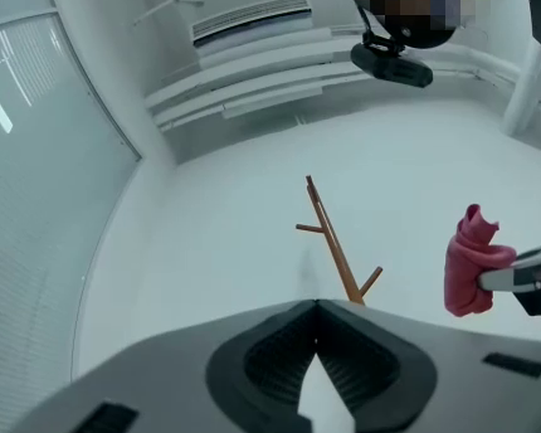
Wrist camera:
I want to know how far the spot at column 401, row 88 is from the spot at column 296, row 259.
[a] 3091 mm [b] 1828 mm
=> b
Would the spot at column 293, row 81 be more than 400 mm from the camera in this shot?
[a] No [b] Yes
=> b
Distance of the spot at column 237, row 257 from the lens?
[a] 472 mm [b] 801 mm
=> b
Given the spot at column 296, row 259 and the spot at column 214, row 164, return the one farther from the camera.
[a] the spot at column 296, row 259 [b] the spot at column 214, row 164
=> b
Is the spot at column 170, row 73 nearer to the point the photo was taken from than the spot at column 433, row 108?
[a] Yes [b] No
=> b
What distance is the spot at column 401, row 88 from the camera at?
[a] 1918 mm [b] 1269 mm
=> b
